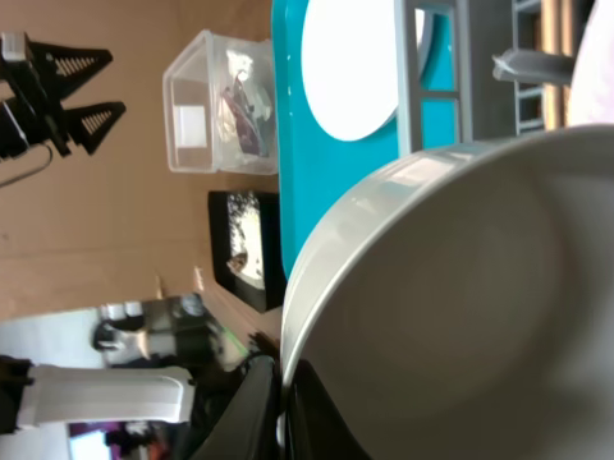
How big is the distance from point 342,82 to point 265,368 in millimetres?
401

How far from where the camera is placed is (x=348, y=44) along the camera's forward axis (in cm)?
42.2

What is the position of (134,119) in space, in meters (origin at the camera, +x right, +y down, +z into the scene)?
(-0.437, -0.281, 1.022)

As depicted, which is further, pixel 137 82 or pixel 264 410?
pixel 137 82

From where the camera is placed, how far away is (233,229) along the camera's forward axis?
81.5 cm

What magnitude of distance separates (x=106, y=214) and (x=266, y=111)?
0.65 metres

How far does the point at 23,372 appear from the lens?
0.46 meters

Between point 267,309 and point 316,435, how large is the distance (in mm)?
558

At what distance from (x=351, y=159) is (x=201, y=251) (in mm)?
727

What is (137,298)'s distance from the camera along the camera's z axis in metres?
1.08

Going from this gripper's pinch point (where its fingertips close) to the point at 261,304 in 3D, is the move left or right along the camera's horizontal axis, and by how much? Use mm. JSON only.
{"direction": "left", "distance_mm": 65}

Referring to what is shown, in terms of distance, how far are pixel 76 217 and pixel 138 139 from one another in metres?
0.25

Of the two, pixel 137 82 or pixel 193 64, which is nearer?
pixel 193 64

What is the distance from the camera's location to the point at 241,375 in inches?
24.08

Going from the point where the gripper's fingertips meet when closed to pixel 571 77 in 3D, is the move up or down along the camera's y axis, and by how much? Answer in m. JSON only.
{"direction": "up", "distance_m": 0.105}

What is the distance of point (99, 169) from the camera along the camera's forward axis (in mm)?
998

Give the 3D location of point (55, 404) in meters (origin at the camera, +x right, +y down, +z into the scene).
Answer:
(-0.300, 0.209, 0.474)

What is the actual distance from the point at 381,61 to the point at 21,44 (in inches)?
15.53

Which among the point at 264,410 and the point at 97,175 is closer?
the point at 264,410

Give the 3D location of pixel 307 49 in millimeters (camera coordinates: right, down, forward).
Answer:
(0, -201, 460)

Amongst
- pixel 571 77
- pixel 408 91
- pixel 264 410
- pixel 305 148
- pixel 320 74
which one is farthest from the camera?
pixel 305 148

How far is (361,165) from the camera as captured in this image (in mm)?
431

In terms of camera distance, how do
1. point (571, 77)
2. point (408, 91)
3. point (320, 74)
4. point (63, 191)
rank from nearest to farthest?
point (571, 77), point (408, 91), point (320, 74), point (63, 191)

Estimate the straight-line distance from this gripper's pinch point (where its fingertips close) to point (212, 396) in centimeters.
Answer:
51.3

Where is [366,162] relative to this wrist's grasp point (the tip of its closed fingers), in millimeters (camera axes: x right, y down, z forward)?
(65, -102, 327)

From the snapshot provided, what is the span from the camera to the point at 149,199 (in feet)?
3.49

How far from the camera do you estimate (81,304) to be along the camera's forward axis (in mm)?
1018
